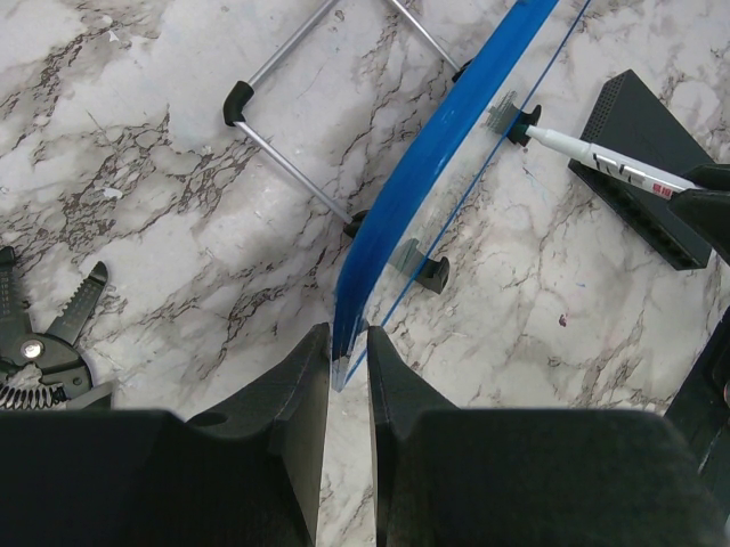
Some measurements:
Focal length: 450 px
the spot at (361, 49) depth from viewpoint:
29.5cm
the spot at (142, 329) to the spot at (475, 384) dist:
21.3cm
the spot at (650, 261) camera range:
39.8cm
